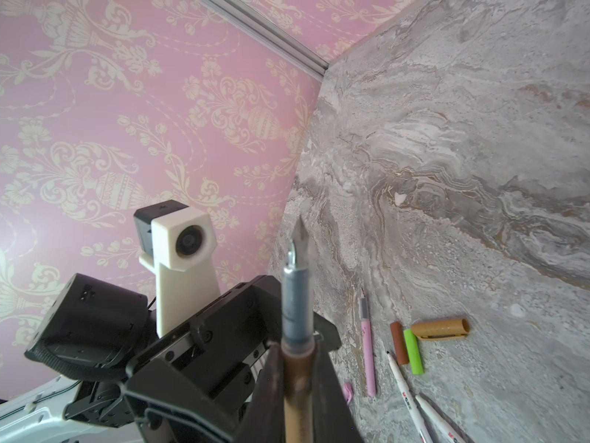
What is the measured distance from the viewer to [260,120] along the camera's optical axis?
69.7cm

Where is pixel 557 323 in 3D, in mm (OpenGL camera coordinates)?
(203, -74, -192)

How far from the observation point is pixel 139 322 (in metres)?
0.21

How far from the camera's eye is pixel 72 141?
1.749 feet

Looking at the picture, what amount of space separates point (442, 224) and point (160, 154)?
61.4 centimetres

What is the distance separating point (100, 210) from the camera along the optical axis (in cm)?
57.5

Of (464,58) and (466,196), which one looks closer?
(466,196)

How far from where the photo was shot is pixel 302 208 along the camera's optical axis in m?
0.60

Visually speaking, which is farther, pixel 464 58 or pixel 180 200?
pixel 180 200

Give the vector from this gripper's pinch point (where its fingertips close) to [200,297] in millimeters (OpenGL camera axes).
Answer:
(-73, -4, -92)

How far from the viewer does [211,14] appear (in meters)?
0.60

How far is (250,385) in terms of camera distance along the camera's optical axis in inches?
7.46

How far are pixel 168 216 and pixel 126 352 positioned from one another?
0.12 m

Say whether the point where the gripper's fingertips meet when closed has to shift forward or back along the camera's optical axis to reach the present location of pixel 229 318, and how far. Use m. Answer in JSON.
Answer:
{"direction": "forward", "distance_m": 0.091}

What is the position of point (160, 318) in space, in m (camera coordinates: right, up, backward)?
(-0.093, -0.062, -0.173)

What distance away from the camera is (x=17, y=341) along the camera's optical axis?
1.801ft

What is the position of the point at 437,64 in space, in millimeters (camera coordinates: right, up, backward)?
(204, 210, -352)

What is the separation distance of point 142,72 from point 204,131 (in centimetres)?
17.1

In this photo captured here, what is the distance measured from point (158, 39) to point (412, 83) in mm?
565

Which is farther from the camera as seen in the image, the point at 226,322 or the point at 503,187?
the point at 503,187

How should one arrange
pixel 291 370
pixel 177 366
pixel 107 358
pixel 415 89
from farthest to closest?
1. pixel 415 89
2. pixel 107 358
3. pixel 177 366
4. pixel 291 370

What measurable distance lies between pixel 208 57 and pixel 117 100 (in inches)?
9.22

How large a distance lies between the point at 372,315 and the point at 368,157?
244mm

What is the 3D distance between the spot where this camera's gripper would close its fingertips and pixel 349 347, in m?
0.31

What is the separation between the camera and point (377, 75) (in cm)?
47.0

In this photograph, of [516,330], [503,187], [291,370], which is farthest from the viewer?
[503,187]

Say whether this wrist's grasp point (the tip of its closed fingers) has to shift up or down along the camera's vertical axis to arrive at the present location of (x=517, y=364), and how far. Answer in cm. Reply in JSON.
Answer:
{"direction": "down", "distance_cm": 6.1}
